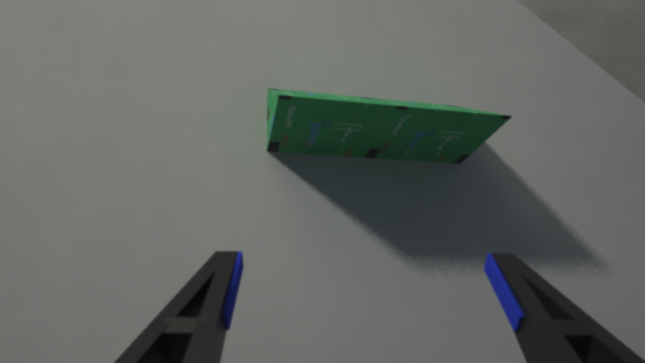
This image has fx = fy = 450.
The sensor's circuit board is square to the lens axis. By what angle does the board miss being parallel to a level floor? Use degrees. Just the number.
28
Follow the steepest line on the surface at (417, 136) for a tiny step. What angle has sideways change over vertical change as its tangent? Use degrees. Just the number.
0
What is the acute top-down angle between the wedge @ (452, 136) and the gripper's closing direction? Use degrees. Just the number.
3
